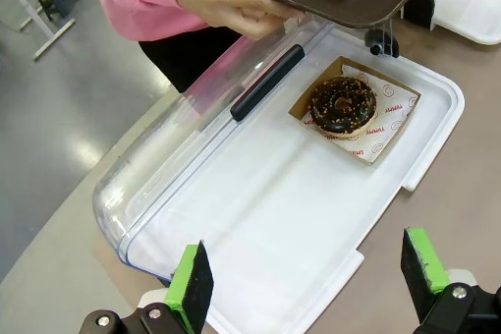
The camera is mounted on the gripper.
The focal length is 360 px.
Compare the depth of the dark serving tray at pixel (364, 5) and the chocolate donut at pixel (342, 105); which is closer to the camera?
The dark serving tray.
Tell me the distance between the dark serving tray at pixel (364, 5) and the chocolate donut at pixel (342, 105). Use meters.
0.192 meters.
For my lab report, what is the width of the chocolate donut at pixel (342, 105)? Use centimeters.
9.1 centimeters.
